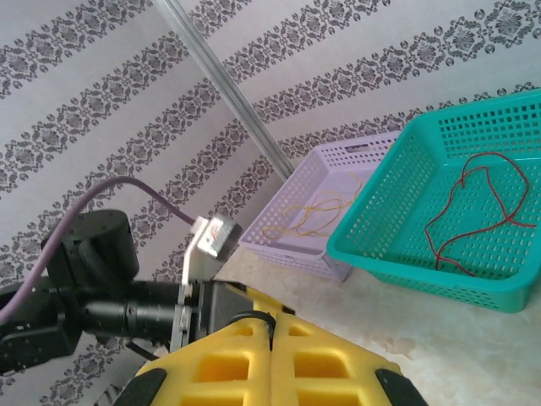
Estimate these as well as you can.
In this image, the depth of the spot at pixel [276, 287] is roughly 0.667 meters.
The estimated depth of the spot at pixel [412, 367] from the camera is 0.404 meters.
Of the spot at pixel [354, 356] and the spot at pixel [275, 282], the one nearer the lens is the spot at pixel [354, 356].
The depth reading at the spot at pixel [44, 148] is 0.670 meters.
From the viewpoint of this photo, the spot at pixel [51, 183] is 0.678 meters away.
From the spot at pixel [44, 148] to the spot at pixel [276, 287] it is 0.550 meters.
